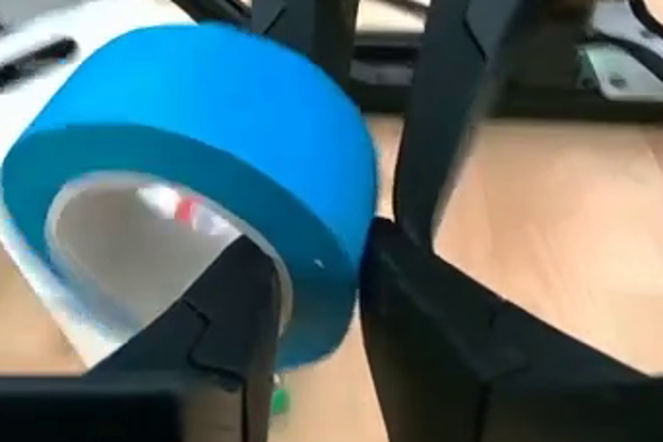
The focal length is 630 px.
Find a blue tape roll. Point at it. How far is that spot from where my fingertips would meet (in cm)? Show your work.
Where the fingertips would meet: at (316, 244), depth ≈ 10.9 cm
Blue tape roll: at (198, 111), depth ≈ 8.4 cm
Forward = object depth - fingertip depth = 8.4 - 10.9 = -2.5 cm
Right of the fingertips ≈ -1.8 cm
Down from the fingertips ≈ -2.2 cm
Distance = √(forward² + right² + down²) = √((-2.5)² + (-1.8)² + (-2.2)²) = 3.8 cm
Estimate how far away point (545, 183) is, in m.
0.33
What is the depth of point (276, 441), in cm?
23.9
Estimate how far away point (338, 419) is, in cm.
24.4
